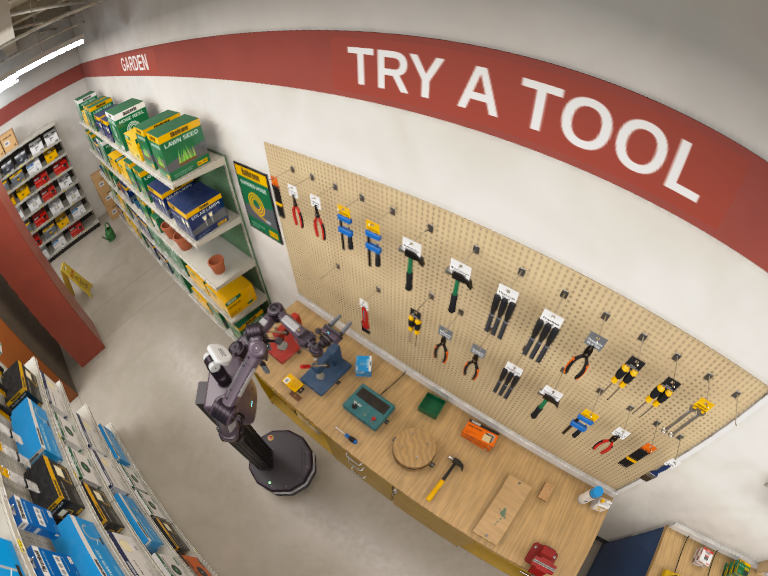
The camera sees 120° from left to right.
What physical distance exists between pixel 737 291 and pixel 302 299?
2.574 meters

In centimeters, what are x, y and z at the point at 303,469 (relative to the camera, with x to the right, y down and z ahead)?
(-60.2, 135.8, 246.4)

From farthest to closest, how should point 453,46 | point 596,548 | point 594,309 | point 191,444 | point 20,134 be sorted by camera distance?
point 20,134
point 191,444
point 596,548
point 594,309
point 453,46

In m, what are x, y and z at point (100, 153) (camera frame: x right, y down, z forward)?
(-3.777, -1.792, 3.619)

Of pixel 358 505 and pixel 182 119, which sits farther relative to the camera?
pixel 358 505

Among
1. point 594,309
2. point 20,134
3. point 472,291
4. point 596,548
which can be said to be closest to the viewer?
point 594,309

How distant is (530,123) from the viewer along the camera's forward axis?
36.00 inches

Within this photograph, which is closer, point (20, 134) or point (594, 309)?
point (594, 309)

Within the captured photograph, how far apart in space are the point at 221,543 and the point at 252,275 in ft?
7.659

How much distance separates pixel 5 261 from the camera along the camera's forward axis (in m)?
2.085

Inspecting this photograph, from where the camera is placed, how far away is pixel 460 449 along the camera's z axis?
1963mm

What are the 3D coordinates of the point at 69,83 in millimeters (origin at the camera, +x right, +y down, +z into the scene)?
(-5143, -3344, 3726)

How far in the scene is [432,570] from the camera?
83.77 inches

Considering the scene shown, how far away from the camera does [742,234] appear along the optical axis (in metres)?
0.636

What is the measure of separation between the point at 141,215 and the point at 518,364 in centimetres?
399.5

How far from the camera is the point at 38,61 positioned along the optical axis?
1575mm

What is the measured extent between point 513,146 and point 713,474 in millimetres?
1765

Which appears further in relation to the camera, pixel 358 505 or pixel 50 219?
pixel 50 219

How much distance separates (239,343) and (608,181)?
1.754 meters

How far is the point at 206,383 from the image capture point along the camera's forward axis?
66.53 inches

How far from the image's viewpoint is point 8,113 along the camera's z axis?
3.043 m

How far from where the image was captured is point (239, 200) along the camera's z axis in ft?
8.121

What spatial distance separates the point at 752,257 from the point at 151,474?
4.049 m
